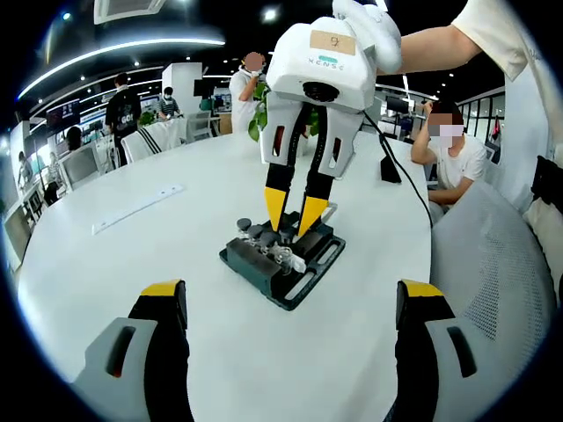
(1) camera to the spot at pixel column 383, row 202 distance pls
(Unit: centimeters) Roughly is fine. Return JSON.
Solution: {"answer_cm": 42}
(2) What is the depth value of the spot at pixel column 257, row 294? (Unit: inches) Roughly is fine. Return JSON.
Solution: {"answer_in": 8}
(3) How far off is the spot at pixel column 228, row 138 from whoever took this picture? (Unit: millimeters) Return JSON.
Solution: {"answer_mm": 1083}
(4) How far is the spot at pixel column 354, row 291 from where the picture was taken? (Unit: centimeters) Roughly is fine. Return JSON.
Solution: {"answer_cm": 21}
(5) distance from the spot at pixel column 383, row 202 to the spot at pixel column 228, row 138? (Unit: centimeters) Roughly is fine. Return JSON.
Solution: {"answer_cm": 99}
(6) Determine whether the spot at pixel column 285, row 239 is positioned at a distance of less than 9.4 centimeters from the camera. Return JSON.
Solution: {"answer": false}
